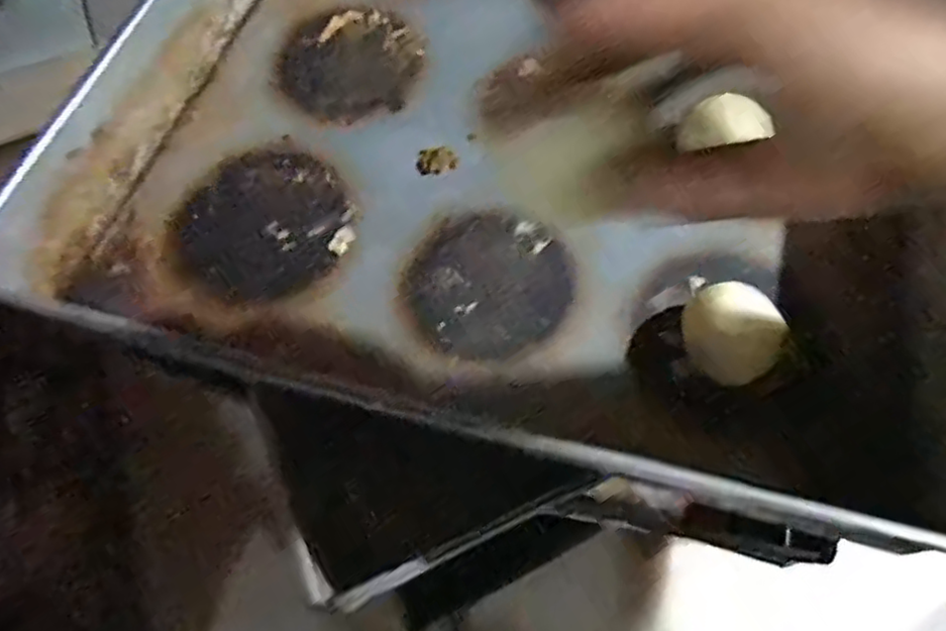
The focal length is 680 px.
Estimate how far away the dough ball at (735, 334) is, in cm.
30.4
